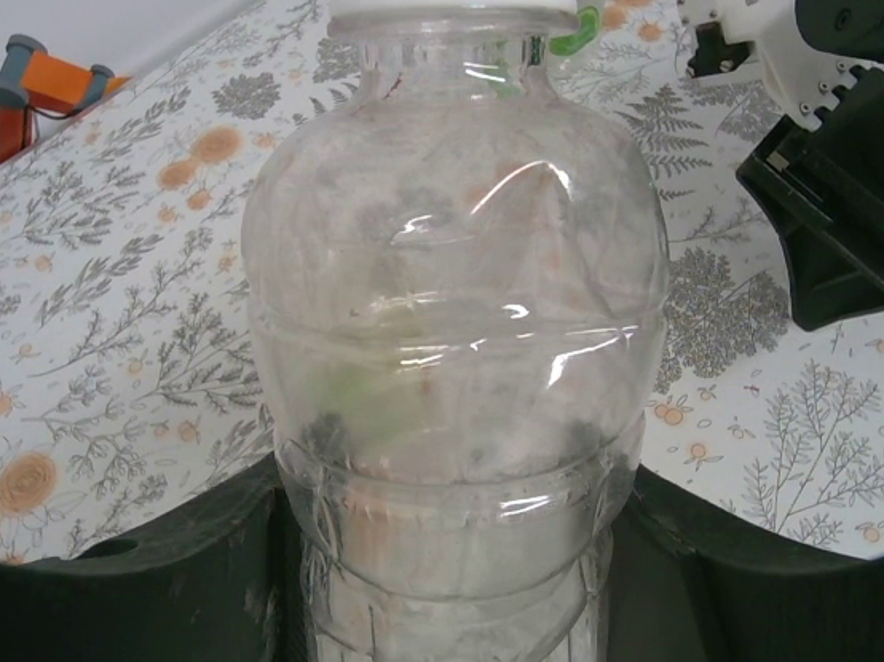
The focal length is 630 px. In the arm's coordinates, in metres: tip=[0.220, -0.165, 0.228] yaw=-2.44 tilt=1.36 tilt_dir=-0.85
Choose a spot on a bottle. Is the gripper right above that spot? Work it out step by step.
Bottle: pixel (436, 568)
Spot straight below the gripper: (502, 577)
Offset right in the image ≈ 0.004 m
Offset up in the image ≈ -0.040 m
Image right, in the arm's axes = (cos(yaw), sin(yaw)) = (cos(-2.44), sin(-2.44)) = (-0.764, -0.645)
Image up, in the arm's axes = (-sin(yaw), cos(yaw)) = (0.645, -0.764)
Move = offset right · image right + offset up · image up = 0.004 · (-0.764, -0.645) + (-0.040) · (0.645, -0.764) = (-0.029, 0.028) m
New position = tip + move = (0.220, -0.165) + (-0.029, 0.028) = (0.191, -0.137) m
Distance to move = √((-0.029)² + 0.028²) = 0.040 m
Lined up (within 0.02 m)? 0.040 ≥ 0.02, so no
